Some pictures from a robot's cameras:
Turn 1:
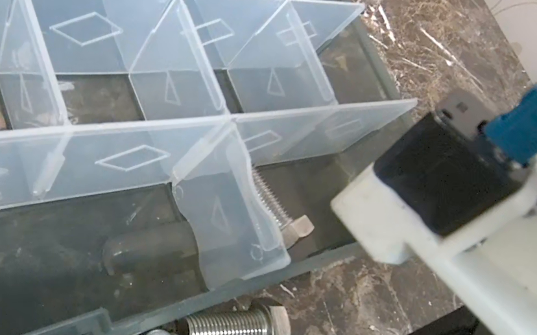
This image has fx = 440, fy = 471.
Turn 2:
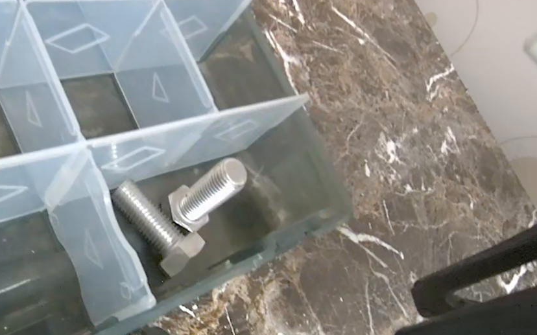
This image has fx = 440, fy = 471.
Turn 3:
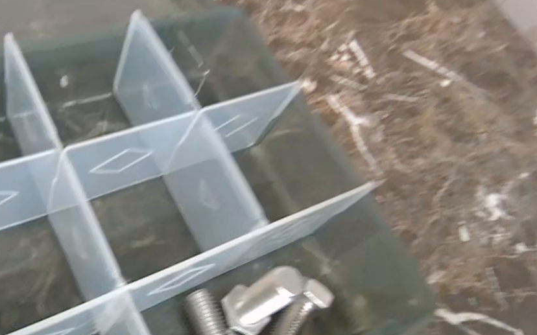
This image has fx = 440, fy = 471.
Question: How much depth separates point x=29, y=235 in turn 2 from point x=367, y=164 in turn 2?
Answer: approximately 0.219 m

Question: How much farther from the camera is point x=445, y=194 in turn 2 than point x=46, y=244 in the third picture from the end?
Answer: 0.289 m

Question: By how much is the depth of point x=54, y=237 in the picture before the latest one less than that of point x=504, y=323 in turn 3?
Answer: 0.147 m

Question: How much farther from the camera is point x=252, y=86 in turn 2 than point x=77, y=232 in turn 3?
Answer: 0.111 m

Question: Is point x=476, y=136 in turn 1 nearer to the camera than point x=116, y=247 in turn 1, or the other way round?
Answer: point x=476, y=136 in turn 1

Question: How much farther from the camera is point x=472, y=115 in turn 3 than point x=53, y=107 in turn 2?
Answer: 0.285 m

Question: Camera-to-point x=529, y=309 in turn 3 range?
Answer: approximately 0.349 m

